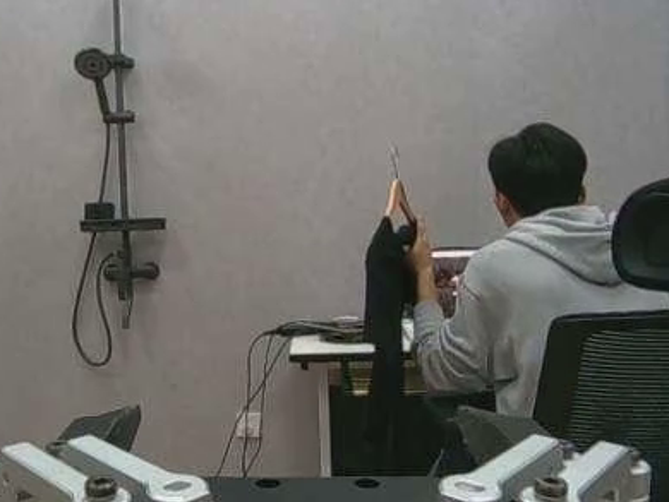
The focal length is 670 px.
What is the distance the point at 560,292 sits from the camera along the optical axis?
4.080 feet

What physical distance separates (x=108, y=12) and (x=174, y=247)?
0.82 metres

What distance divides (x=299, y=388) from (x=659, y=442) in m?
1.39

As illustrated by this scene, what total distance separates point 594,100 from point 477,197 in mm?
485

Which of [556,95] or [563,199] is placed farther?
[556,95]

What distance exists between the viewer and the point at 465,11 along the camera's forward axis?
2246 millimetres

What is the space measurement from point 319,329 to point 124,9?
1.26 meters

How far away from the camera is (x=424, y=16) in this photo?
2.24 meters

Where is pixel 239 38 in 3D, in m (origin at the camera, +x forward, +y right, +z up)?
(2.230, -0.318, 0.708)

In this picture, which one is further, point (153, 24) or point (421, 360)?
point (153, 24)

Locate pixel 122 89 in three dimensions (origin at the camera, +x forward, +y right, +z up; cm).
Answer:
(219.1, -70.5, 53.8)

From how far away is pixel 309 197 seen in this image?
226.3cm

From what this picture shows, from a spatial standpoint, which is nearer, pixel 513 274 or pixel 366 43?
pixel 513 274

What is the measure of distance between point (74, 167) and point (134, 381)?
768mm

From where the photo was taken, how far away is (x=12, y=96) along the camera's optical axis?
87.24 inches

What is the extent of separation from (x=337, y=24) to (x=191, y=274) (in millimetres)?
964

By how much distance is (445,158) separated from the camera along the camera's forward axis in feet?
7.44

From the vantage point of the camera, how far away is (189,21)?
7.292ft

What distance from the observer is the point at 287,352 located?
226.5 cm

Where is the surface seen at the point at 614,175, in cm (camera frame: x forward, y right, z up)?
(228.7, 90.8, 24.5)

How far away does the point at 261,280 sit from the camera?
227.1 cm
